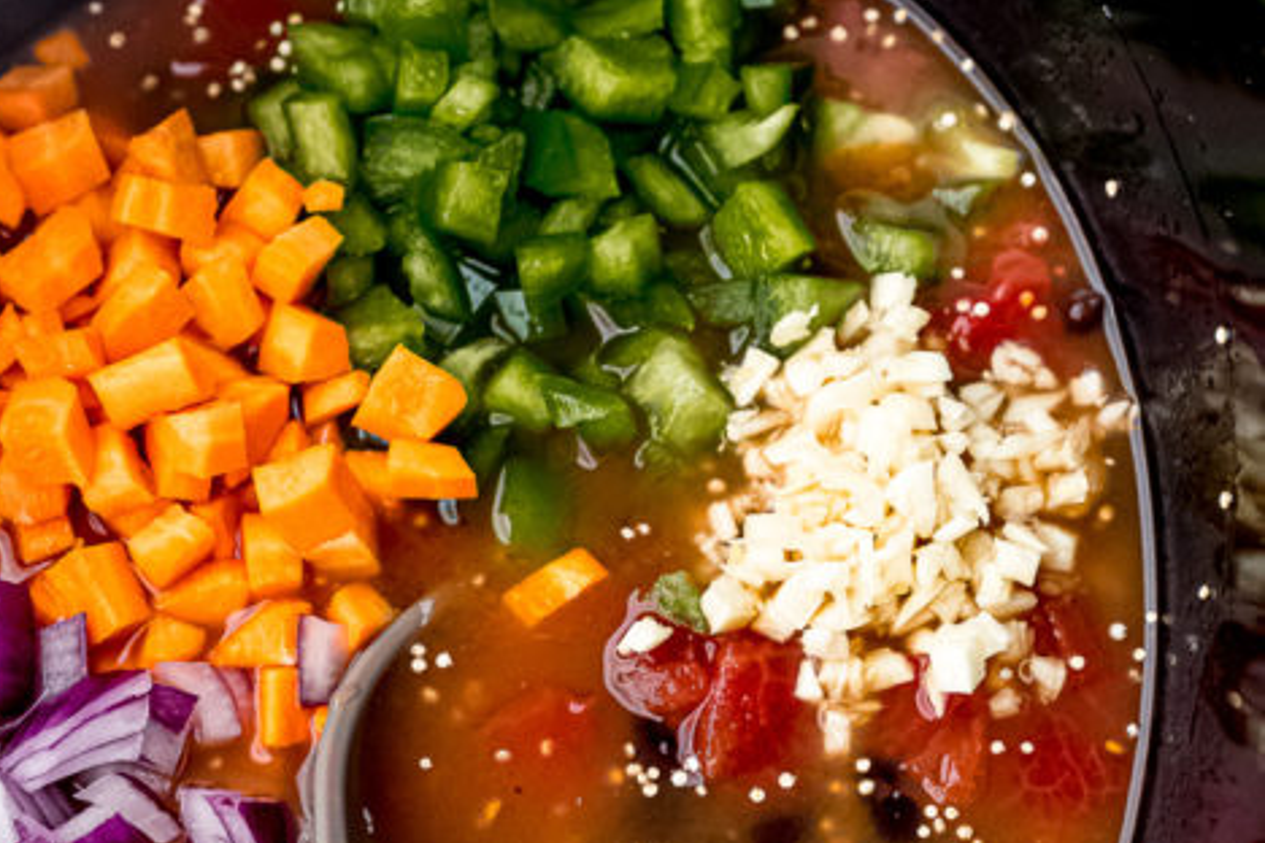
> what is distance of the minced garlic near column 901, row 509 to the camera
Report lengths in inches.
17.2 in.
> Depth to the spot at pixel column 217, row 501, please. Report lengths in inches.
18.1 in.
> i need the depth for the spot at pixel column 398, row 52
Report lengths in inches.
18.5 in.
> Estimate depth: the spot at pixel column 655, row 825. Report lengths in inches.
17.5 in.
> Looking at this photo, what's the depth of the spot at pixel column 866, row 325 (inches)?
17.9 in.
